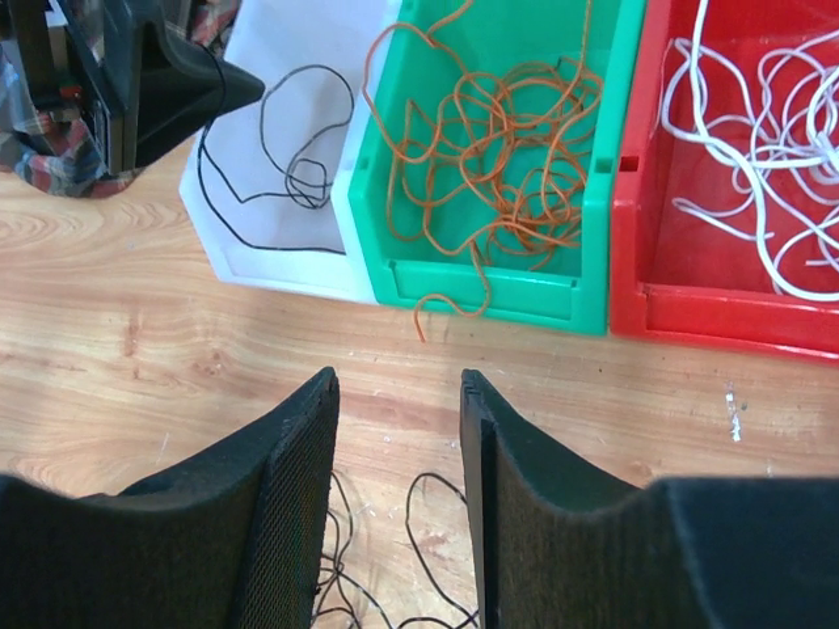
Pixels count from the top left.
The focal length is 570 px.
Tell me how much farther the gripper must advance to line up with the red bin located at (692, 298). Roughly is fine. about 7 cm
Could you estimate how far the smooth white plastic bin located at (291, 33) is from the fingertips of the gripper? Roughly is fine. about 31 cm
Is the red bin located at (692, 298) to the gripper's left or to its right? right
